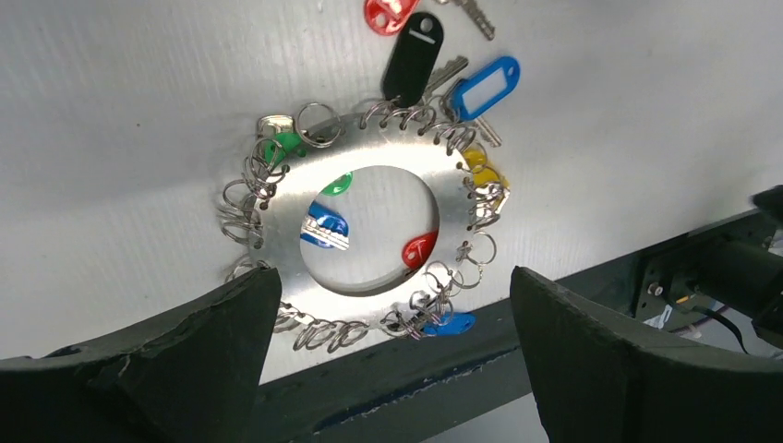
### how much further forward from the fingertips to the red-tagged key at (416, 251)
approximately 7.5 centimetres

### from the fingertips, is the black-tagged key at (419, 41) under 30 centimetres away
yes

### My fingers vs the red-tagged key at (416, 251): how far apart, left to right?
right: 1.4 centimetres

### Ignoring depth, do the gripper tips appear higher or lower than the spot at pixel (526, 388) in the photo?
higher

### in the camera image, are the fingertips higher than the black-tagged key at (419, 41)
no

